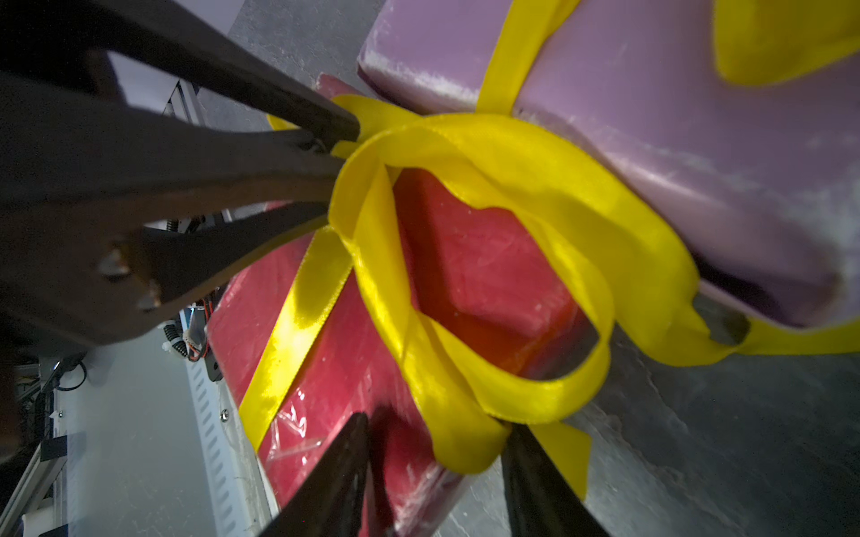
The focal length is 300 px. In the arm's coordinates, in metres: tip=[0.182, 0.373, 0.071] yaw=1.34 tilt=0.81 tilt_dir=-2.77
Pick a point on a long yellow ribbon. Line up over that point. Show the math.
Long yellow ribbon: at (592, 220)
Spot straight below the gripper: (434, 432)
Error right in the image ≈ 0.049 m
Error up in the image ≈ 0.055 m
Image right, in the arm's axes = (cos(yaw), sin(yaw)) = (cos(1.34), sin(1.34)) = (0.229, 0.973)
Image up, in the arm's axes = (-sin(yaw), cos(yaw)) = (-0.973, 0.229)
Move = error right · image right + error up · image up = 0.049 · (0.229, 0.973) + 0.055 · (-0.973, 0.229) = (-0.042, 0.060) m
Goal = tip + move = (0.182, 0.373) + (-0.042, 0.060) = (0.140, 0.433) m
Length of the move = √((-0.042)² + 0.060²) = 0.073 m
Lined up before the move (within 0.02 m)? 0.073 ≥ 0.02, so no
